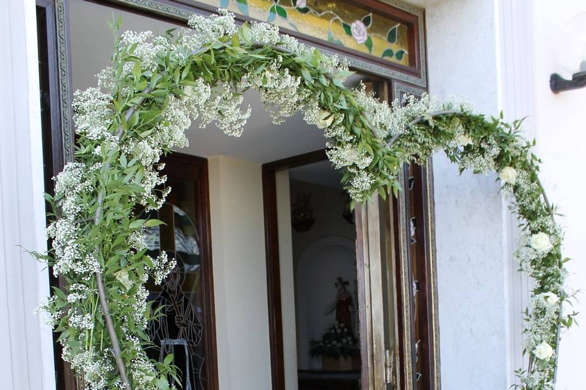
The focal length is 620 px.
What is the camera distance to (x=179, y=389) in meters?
4.05

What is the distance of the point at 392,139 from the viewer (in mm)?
2688

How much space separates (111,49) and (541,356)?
2.45m

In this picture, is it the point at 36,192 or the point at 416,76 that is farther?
the point at 416,76

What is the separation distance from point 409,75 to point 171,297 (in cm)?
224

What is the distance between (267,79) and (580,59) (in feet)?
7.58

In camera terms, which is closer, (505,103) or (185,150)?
(505,103)

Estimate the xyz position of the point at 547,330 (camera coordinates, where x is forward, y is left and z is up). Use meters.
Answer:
(3.03, -1.25, -0.67)

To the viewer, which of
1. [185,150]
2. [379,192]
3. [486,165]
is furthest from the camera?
[185,150]

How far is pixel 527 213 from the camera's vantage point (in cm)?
308

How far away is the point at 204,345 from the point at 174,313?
367 mm

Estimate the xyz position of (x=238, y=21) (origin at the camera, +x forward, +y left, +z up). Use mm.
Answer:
(2586, 226, 730)

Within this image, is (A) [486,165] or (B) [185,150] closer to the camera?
(A) [486,165]

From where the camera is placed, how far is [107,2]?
85.8 inches

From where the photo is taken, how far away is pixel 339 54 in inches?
117

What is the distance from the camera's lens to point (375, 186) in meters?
2.33

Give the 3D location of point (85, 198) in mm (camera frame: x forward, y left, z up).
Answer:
(1581, 531, -9)

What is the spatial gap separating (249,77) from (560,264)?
197 centimetres

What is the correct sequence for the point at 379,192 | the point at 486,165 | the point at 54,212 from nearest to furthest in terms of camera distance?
the point at 54,212
the point at 379,192
the point at 486,165

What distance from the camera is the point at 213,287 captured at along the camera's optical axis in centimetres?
462

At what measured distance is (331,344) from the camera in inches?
303

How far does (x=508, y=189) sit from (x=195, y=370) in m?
2.63

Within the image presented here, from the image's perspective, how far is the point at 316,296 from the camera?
8.41m
